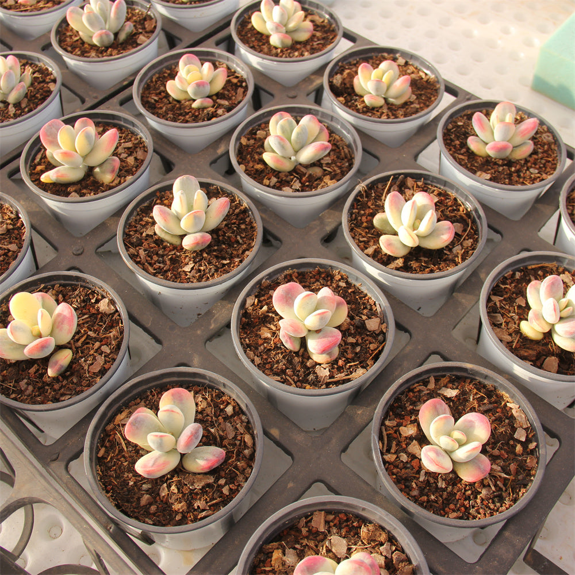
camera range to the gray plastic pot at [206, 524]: 413 mm
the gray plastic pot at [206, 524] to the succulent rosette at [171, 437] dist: 46 mm
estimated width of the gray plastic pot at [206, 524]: 91 mm
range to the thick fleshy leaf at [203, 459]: 428 mm
